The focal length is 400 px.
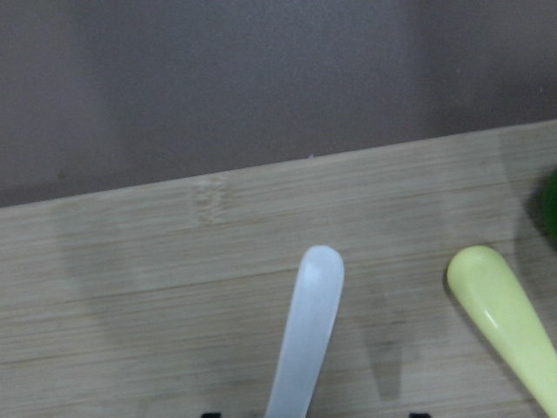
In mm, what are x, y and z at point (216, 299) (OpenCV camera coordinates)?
(-25, 37, 161)

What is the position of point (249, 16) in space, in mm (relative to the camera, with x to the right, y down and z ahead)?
(-12, -77, 162)

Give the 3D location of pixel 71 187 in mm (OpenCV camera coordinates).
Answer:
(-89, -9, 173)

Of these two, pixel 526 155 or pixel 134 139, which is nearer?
pixel 526 155

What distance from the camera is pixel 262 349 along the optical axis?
16.3 cm

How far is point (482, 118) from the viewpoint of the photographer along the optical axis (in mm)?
163

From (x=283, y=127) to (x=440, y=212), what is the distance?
0.071 meters

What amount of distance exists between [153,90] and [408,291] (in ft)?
0.431

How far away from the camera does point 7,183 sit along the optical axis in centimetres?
17.4

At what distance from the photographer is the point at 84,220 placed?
15.9 centimetres

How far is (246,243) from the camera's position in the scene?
0.518 feet

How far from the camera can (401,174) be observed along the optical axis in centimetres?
15.2

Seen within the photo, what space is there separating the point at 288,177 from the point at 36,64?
116 millimetres

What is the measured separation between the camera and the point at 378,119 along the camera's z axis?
0.165 meters

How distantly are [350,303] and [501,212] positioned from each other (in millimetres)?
67

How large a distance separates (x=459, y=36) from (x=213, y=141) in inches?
4.23

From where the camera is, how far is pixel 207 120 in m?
0.167

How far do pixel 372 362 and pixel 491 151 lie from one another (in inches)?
3.69

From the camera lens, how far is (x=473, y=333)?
0.158 meters
